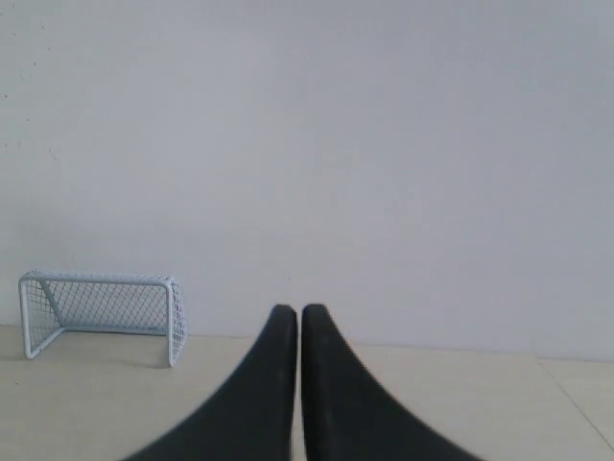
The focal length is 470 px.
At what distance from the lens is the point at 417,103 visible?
623 mm

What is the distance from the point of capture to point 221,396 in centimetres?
7.5

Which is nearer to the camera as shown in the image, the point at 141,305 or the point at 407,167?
the point at 407,167

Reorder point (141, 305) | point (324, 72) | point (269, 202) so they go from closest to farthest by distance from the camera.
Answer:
point (324, 72) → point (269, 202) → point (141, 305)

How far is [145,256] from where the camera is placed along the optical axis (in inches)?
27.47

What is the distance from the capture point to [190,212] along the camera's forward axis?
676 millimetres

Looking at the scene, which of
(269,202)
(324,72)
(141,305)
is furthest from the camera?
(141,305)

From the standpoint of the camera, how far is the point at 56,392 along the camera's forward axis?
584 millimetres

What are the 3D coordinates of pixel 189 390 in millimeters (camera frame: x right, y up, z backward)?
(-147, -227, -601)

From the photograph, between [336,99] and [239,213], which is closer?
[336,99]

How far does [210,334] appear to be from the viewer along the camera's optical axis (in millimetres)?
730

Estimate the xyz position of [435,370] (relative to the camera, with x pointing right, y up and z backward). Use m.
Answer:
(0.183, -0.225, -0.673)

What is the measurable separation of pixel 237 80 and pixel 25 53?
0.279 m

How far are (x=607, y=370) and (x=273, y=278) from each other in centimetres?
50.7

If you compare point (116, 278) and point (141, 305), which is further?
point (141, 305)

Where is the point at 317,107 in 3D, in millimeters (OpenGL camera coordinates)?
(15, 138, -629)

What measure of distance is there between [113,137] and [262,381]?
2.092ft

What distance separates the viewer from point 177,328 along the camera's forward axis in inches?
26.65

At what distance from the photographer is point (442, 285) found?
0.694 metres

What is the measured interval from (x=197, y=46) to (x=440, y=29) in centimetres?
31.0

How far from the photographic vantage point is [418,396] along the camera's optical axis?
2.007 ft

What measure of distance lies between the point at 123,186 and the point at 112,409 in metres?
0.290

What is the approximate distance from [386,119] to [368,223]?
14.6 centimetres
